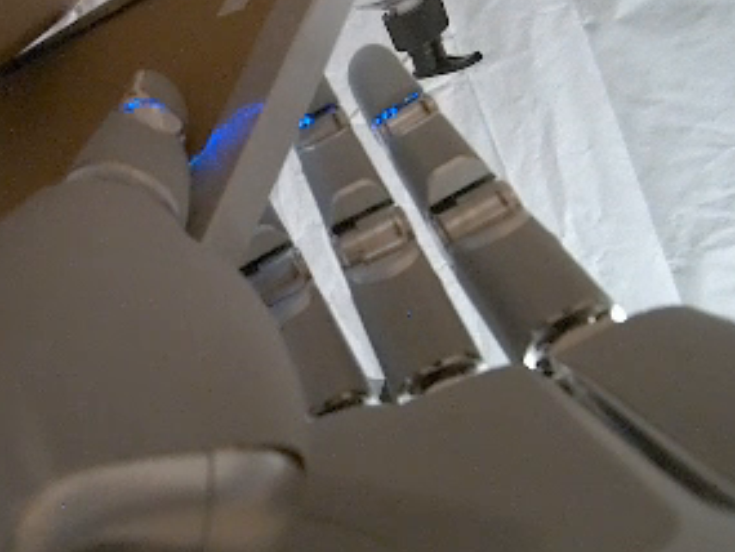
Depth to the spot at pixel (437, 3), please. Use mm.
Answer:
329 mm
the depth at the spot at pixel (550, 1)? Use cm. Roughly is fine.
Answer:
66 cm
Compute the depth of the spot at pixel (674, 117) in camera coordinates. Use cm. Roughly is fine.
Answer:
70 cm
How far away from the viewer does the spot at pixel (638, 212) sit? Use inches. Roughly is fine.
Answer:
31 in
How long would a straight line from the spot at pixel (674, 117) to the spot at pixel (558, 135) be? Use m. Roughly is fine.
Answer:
0.10 m
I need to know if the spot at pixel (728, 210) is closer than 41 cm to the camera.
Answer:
no
